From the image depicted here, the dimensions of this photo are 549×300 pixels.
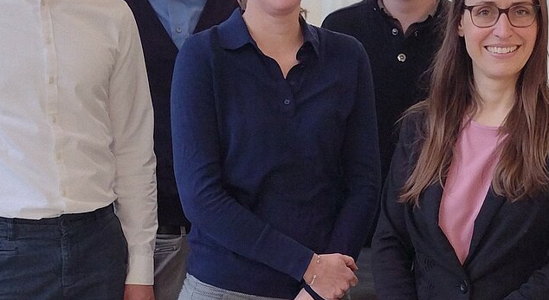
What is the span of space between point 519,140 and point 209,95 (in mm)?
621

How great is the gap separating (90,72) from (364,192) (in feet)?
2.07

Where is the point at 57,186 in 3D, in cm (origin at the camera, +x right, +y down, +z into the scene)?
(-44, 7, 159)

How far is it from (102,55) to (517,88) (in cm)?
87

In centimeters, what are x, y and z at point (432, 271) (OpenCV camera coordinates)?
(31, 24, 149)

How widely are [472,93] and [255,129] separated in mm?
449

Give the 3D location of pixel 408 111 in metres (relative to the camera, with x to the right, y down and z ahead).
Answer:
(0.28, -0.08, 1.59)

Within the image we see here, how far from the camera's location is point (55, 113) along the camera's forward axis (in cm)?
160

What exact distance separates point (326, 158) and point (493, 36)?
1.39 ft

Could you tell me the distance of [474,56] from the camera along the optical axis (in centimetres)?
148

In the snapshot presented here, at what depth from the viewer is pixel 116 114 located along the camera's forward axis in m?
1.72

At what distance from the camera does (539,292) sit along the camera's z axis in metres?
1.40

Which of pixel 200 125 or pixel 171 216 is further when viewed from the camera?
pixel 171 216

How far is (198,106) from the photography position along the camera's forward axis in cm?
157

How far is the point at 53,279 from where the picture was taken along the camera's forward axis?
160 cm

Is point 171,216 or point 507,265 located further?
point 171,216

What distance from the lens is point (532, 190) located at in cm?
140

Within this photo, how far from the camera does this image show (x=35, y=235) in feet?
5.21

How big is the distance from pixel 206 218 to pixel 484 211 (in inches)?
21.5

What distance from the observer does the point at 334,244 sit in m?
1.63
